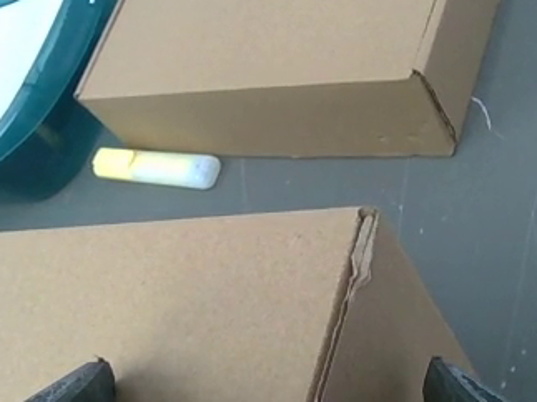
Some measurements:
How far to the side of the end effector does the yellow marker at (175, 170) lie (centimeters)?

Left: 7.2 cm

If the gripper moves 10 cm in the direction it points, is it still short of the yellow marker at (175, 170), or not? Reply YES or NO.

YES

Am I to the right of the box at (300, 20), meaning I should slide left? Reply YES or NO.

NO

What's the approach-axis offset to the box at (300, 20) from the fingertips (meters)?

About 0.265 m

